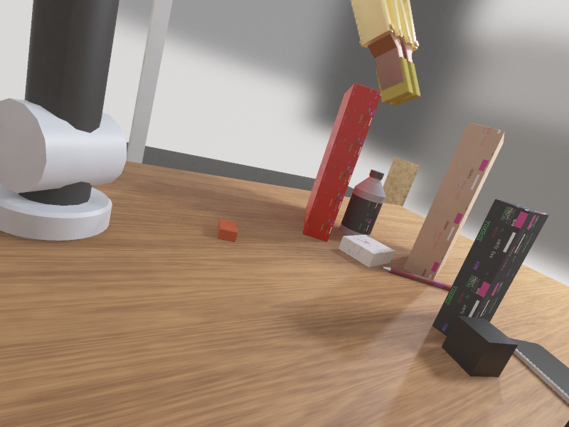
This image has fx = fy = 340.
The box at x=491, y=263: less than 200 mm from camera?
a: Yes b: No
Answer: b
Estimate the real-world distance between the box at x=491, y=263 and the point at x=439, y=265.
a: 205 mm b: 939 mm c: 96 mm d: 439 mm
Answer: a
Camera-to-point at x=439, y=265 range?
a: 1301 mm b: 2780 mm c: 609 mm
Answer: c
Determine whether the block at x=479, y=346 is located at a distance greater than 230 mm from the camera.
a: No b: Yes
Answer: b
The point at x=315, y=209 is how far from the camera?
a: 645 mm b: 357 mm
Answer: a
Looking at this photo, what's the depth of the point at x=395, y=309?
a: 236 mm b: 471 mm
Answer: b
